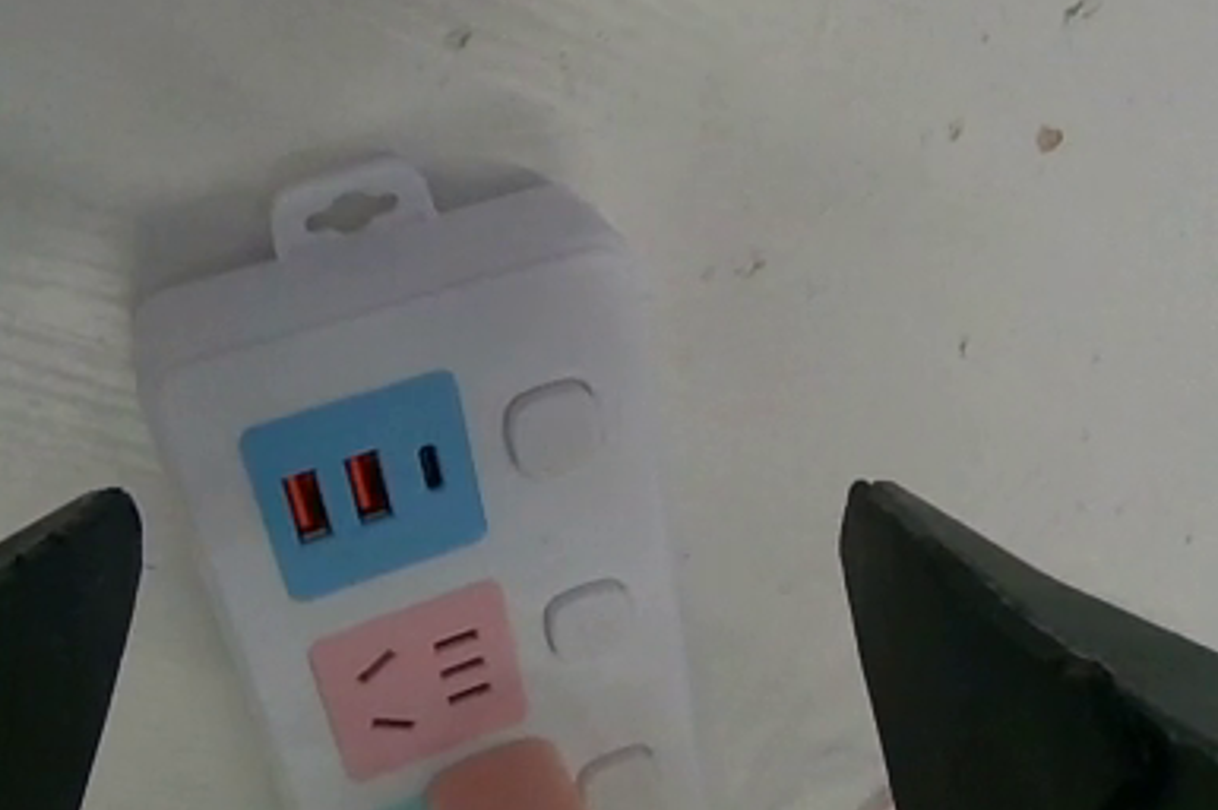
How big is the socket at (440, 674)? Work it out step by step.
True span ≈ 3.3 cm
Edge pixels: (328, 713), (513, 649)
Span in pixels = √((513 − 328)² + (713 − 649)²) = 196 px
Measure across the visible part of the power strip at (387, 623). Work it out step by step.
True span ≈ 7.7 cm
Edge pixels: (233, 643), (673, 587)
Span in pixels = √((673 − 233)² + (643 − 587)²) = 444 px
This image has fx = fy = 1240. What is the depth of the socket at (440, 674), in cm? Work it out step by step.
Distance = focal length × true span ÷ span in pixels = 1240 × 3.3 ÷ 196 = 20.9 cm
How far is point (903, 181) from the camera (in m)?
0.245
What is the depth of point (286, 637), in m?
0.200
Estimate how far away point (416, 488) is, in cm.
19.6
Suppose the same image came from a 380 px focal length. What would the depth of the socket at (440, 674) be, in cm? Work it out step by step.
Distance = focal length × true span ÷ span in pixels = 380 × 3.3 ÷ 196 = 6.4 cm
